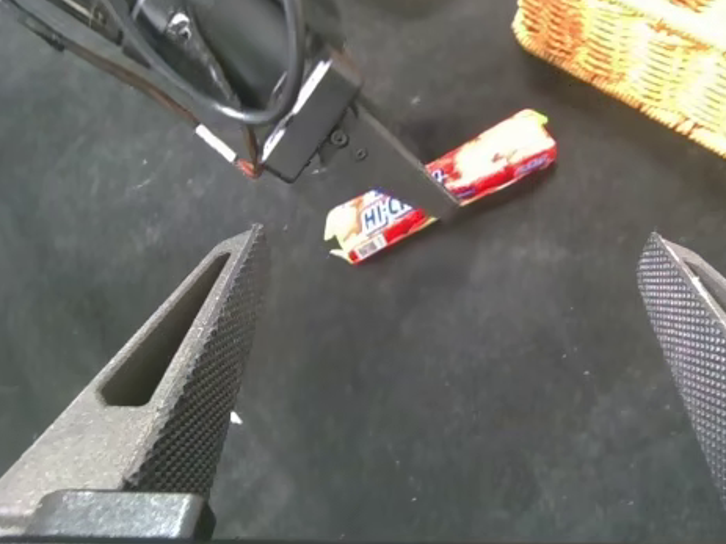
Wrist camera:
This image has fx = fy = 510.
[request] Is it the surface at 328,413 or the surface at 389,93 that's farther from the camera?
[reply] the surface at 389,93
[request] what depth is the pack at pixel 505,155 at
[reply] approximately 0.269 metres
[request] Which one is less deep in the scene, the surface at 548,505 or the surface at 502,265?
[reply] the surface at 548,505
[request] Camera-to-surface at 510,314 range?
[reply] approximately 0.254 metres
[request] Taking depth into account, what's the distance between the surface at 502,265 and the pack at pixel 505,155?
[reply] approximately 0.060 metres
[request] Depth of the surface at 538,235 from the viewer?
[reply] approximately 0.265 metres
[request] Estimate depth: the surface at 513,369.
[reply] approximately 0.244 metres
